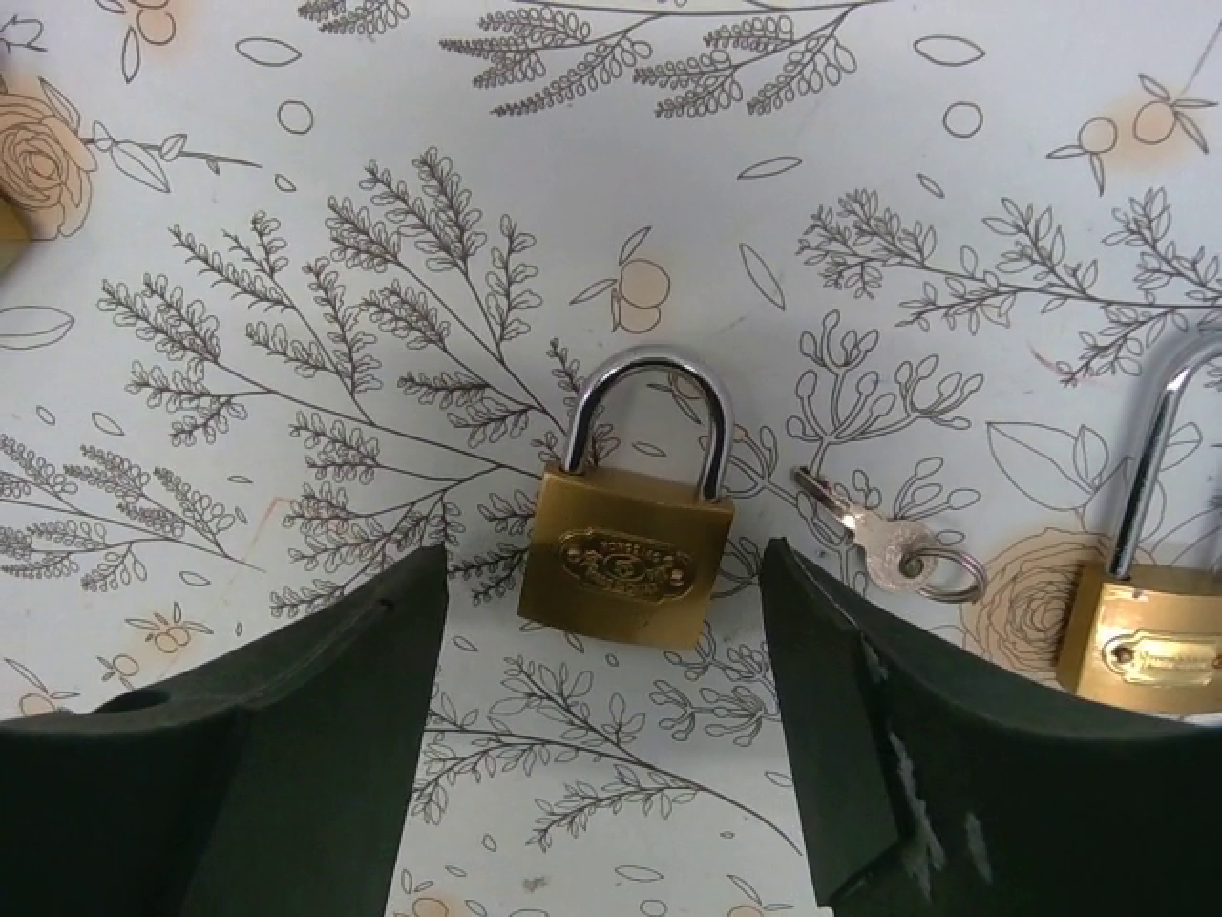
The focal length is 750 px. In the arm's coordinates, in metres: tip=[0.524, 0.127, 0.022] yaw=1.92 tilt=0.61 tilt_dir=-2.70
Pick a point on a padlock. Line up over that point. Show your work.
Padlock: at (625, 543)
Where the gripper would land: (604, 563)
Error right in the image ≈ 0.005 m
Error up in the image ≈ 0.007 m
Image right, in the arm's axes = (cos(yaw), sin(yaw)) = (cos(1.92), sin(1.92)) = (-0.342, 0.940)
Image up, in the arm's axes = (-sin(yaw), cos(yaw)) = (-0.940, -0.342)
Move = error right × image right + error up × image up = 0.005 × (-0.342, 0.940) + 0.007 × (-0.940, -0.342) = (-0.008, 0.002) m
New position = tip + move = (0.524, 0.127) + (-0.008, 0.002) = (0.516, 0.129) m
Length of the move = √((-0.008)² + 0.002²) = 0.008 m
Lined up to begin with (within 0.02 m)? 0.008 < 0.02, so yes
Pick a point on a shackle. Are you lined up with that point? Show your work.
Shackle: at (634, 362)
Where the gripper would land: (604, 563)
Error right in the image ≈ 0.006 m
Error up in the image ≈ 0.039 m
Image right, in the arm's axes = (cos(yaw), sin(yaw)) = (cos(1.92), sin(1.92)) = (-0.342, 0.940)
Image up, in the arm's axes = (-sin(yaw), cos(yaw)) = (-0.940, -0.342)
Move = error right × image right + error up × image up = 0.006 × (-0.342, 0.940) + 0.039 × (-0.940, -0.342) = (-0.039, -0.008) m
New position = tip + move = (0.524, 0.127) + (-0.039, -0.008) = (0.485, 0.119) m
Length of the move = √((-0.039)² + (-0.008)²) = 0.040 m
Lined up (within 0.02 m)? 0.040 ≥ 0.02, so no
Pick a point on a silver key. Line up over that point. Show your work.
Silver key: at (881, 535)
Where the gripper would land: (604, 563)
Error right in the image ≈ 0.055 m
Error up in the image ≈ 0.005 m
Image right, in the arm's axes = (cos(yaw), sin(yaw)) = (cos(1.92), sin(1.92)) = (-0.342, 0.940)
Image up, in the arm's axes = (-sin(yaw), cos(yaw)) = (-0.940, -0.342)
Move = error right × image right + error up × image up = 0.055 × (-0.342, 0.940) + 0.005 × (-0.940, -0.342) = (-0.024, 0.050) m
New position = tip + move = (0.524, 0.127) + (-0.024, 0.050) = (0.500, 0.177) m
Length of the move = √((-0.024)² + 0.050²) = 0.055 m
Lined up to begin with (within 0.02 m)? 0.055 ≥ 0.02, so no
